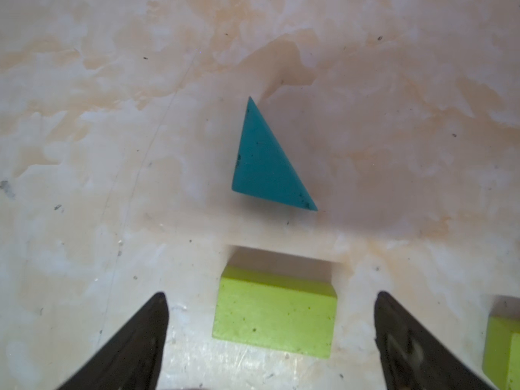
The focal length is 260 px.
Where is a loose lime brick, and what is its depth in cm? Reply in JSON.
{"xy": [275, 311], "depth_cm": 12.8}
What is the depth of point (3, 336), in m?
0.146
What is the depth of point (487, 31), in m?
0.144
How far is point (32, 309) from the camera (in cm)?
14.6
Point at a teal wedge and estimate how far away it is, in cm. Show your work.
Pixel: (265, 161)
Edges: (232, 184), (284, 153)
Size in the image = sqrt((284 - 232)^2 + (184 - 153)^2) = 61 px
True size: about 2.7 cm
Depth = focal length * true size / size in the image = 260 * 2.7 / 61 = 11.5 cm
